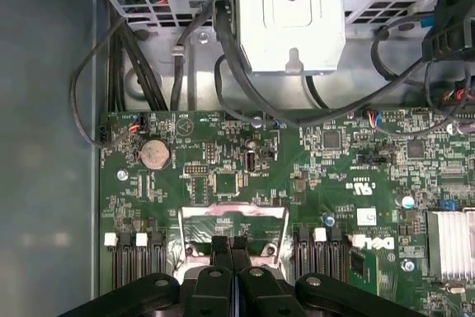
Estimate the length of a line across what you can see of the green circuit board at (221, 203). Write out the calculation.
Actual span ≈ 22.6 cm
Opposite edges: (100, 195), (425, 218)
Apparent span = √((425 - 100)² + (218 - 195)²) = 326 px
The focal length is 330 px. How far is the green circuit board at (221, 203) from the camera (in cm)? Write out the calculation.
Distance from the camera = focal length × actual span / apparent span = 330 × 22.6 / 326 = 22.9 cm
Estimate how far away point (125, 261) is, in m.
0.222
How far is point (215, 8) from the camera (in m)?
0.175
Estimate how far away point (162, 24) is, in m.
0.235
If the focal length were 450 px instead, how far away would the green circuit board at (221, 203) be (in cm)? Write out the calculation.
Distance from the camera = focal length × actual span / apparent span = 450 × 22.6 / 326 = 31.2 cm
